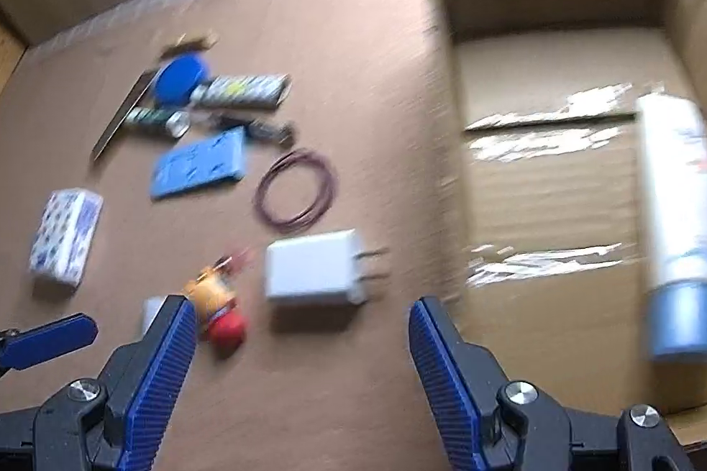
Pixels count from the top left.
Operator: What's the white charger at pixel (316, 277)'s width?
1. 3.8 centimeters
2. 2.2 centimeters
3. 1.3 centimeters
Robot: 1
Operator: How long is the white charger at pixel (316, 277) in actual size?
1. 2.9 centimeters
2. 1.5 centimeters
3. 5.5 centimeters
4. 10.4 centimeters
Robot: 3
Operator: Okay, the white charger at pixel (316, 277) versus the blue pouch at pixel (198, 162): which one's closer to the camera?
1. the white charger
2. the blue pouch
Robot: 1
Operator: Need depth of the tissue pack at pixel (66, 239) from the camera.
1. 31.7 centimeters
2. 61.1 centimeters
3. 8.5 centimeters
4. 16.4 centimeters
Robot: 1
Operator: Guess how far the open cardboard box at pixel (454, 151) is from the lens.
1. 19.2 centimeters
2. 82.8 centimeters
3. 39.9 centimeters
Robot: 1
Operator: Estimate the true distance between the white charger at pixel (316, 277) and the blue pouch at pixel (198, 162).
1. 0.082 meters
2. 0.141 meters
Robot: 2
